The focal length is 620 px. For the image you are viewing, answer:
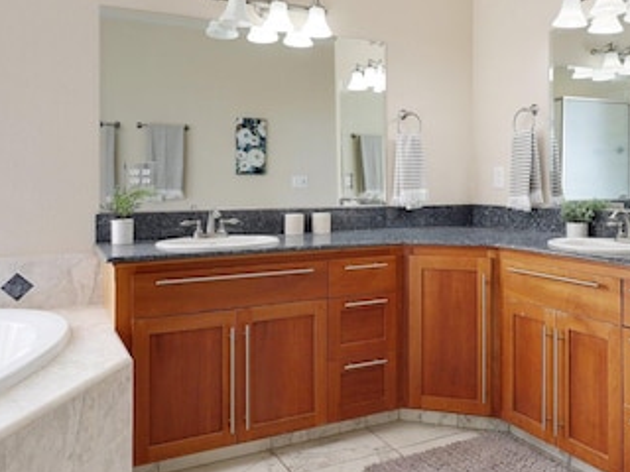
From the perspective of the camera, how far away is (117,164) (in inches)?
109

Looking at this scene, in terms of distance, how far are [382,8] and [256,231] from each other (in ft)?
4.50

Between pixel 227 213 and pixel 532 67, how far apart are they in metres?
1.70

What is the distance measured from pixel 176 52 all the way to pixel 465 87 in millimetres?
1634

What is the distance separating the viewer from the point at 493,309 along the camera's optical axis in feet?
8.80

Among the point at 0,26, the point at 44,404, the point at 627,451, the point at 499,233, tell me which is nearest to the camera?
the point at 44,404

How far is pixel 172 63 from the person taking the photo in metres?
2.83

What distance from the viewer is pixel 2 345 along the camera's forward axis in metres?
2.23

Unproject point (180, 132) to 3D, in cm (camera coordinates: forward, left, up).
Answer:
(287, 61, 48)

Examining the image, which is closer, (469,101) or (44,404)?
(44,404)

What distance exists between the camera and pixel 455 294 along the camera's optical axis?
2723 mm

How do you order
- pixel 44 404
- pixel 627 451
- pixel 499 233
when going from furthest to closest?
1. pixel 499 233
2. pixel 627 451
3. pixel 44 404

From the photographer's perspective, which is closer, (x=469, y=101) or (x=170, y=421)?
(x=170, y=421)

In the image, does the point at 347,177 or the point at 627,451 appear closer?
the point at 627,451

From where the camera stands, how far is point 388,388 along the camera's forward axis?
110 inches

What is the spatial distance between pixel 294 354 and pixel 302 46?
1507 mm

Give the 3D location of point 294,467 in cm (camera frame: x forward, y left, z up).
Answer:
(250, 7, -90)

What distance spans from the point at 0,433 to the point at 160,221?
1538mm

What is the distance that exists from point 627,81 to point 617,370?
1322 mm

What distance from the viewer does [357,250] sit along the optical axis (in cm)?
268

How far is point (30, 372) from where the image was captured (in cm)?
174

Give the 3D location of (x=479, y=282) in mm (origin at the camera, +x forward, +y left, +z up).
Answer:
(2678, -729, -201)

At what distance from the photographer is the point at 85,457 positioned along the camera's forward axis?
173 centimetres
